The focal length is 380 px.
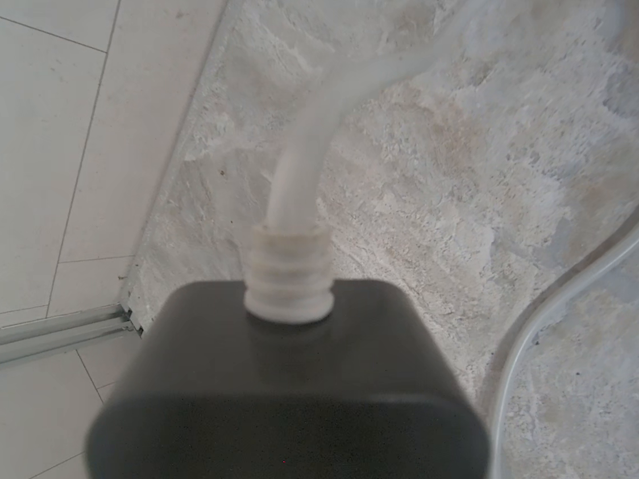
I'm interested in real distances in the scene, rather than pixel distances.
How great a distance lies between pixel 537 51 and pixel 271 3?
182 millimetres

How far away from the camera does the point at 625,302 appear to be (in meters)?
0.194

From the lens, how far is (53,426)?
324mm

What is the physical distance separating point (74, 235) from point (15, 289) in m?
0.076

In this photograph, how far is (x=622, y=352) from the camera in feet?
0.642

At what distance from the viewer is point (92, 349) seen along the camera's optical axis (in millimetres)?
402

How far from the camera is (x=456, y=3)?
22.4cm

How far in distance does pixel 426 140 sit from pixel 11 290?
0.403m

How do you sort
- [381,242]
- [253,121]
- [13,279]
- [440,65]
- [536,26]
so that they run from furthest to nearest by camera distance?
1. [13,279]
2. [253,121]
3. [381,242]
4. [440,65]
5. [536,26]

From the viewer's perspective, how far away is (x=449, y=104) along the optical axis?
0.230 meters

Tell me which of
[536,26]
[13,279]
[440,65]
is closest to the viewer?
[536,26]

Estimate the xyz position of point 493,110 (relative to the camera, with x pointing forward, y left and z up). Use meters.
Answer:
(0.218, -0.093, 0.064)

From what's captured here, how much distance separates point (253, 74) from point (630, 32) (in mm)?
227

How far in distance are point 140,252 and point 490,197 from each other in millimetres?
355

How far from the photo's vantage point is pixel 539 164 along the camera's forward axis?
209mm

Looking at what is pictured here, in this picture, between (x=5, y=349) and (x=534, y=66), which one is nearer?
(x=534, y=66)

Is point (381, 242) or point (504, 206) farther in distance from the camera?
point (381, 242)

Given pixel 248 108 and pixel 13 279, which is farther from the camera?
pixel 13 279

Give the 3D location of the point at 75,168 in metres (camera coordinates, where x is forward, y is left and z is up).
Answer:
(0.343, 0.226, 0.061)

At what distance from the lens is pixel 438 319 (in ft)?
0.790

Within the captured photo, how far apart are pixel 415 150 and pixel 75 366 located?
1.269ft

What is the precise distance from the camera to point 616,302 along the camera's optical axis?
196 millimetres

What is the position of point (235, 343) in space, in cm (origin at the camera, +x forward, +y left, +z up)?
(6.3, 1.4, -1.7)
